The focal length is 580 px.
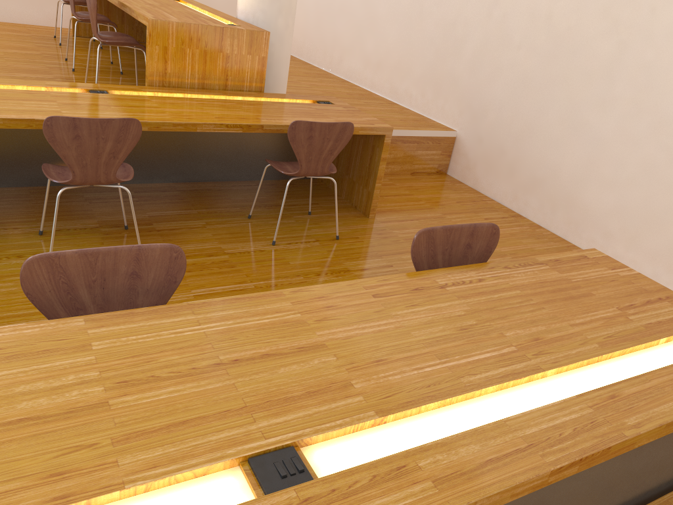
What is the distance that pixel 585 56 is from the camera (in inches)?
149

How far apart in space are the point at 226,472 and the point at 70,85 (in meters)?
2.84

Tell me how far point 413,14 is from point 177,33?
2551 mm

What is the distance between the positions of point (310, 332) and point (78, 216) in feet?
7.22

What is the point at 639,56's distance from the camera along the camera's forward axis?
11.4 feet

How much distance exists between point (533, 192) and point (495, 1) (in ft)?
4.86

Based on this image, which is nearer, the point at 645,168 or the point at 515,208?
the point at 645,168

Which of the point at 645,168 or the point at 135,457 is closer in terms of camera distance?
the point at 135,457

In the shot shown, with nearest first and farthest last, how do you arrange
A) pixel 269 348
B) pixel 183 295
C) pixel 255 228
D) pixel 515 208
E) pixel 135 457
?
pixel 135 457, pixel 269 348, pixel 183 295, pixel 255 228, pixel 515 208

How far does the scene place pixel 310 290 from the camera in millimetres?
1601

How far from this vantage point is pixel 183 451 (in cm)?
102

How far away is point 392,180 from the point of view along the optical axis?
15.1 ft

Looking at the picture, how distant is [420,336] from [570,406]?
14.8 inches

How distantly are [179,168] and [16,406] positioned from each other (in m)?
2.87

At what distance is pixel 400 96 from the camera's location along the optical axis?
548 centimetres

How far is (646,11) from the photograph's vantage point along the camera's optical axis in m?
3.41

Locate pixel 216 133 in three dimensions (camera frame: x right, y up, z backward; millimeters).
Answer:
(-779, 775, -3785)

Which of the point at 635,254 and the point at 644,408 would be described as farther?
the point at 635,254

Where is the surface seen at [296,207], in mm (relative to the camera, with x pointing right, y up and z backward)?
(-260, 290, -3755)

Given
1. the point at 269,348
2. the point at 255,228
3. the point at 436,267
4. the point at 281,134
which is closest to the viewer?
the point at 269,348

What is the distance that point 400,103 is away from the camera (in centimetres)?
549

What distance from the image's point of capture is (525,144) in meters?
4.26

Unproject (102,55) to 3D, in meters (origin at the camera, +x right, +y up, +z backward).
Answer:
(-2.12, 1.79, -5.30)
